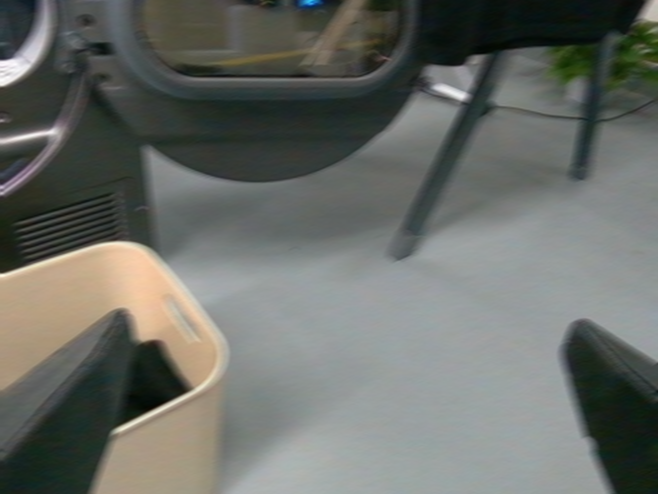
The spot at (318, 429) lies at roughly 73.3 centimeters from the camera.
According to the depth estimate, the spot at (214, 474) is 54.2 centimeters from the camera.
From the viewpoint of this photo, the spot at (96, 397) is 8.4 centimeters away.
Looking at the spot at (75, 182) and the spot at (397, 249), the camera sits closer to the spot at (75, 182).
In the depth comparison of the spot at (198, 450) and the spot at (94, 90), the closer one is the spot at (198, 450).
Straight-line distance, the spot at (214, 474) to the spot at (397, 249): 66.8 centimeters.
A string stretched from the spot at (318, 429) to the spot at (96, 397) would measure 68.7 centimeters.
